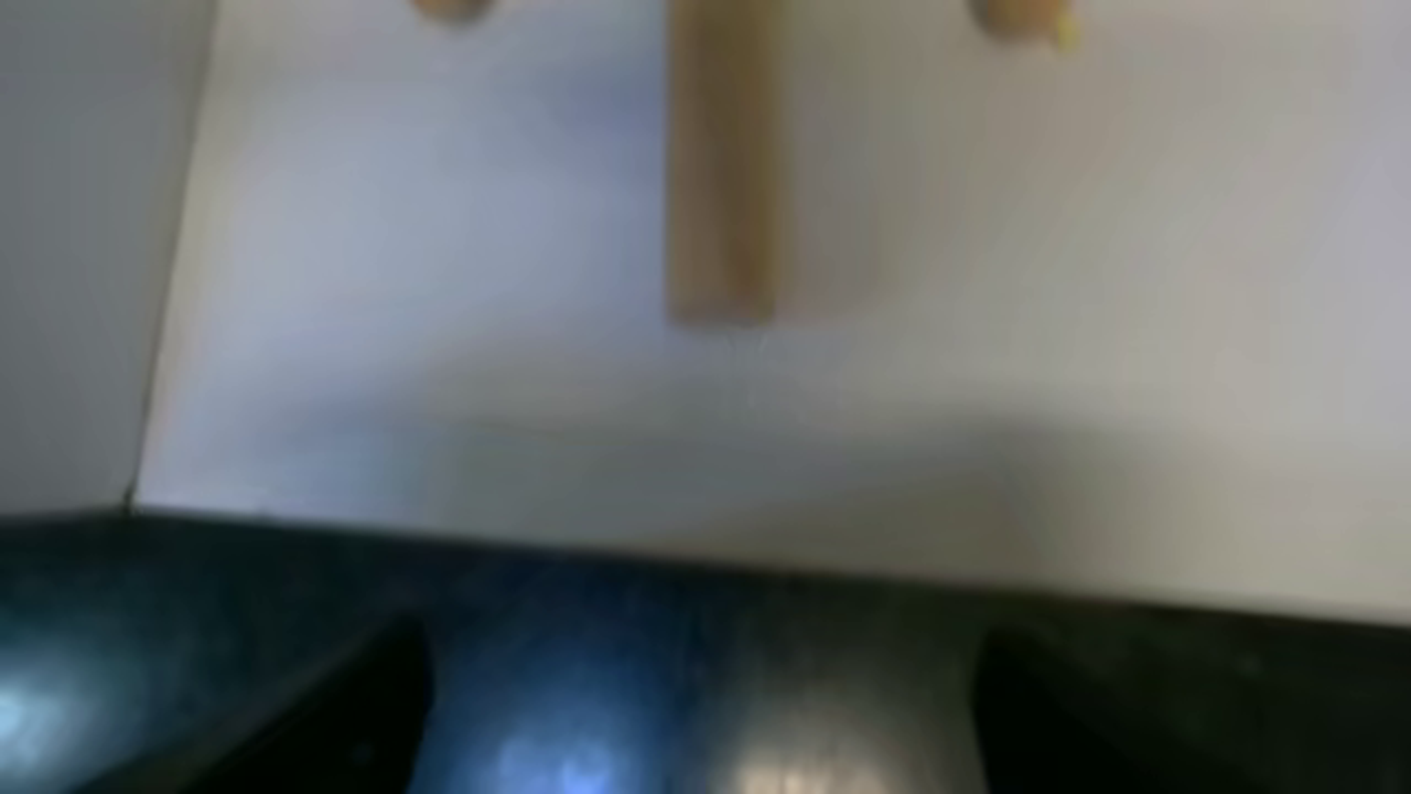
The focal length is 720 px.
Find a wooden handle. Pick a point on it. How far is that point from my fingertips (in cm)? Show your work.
Where the fingertips would meet: at (704, 625), depth ≈ 9.9 cm
Wooden handle: at (722, 151), depth ≈ 10.4 cm
Forward = object depth - fingertip depth = 10.4 - 9.9 = 0.5 cm
Right of the fingertips ≈ 0.3 cm
Down from the fingertips ≈ -6.7 cm
Straight-line distance = sqrt(forward^2 + right^2 + down^2) = sqrt(0.5^2 + 0.3^2 + (-6.7)^2) = 6.7 cm
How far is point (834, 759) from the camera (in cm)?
18.7
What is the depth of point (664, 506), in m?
0.106
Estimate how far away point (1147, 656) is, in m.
0.188
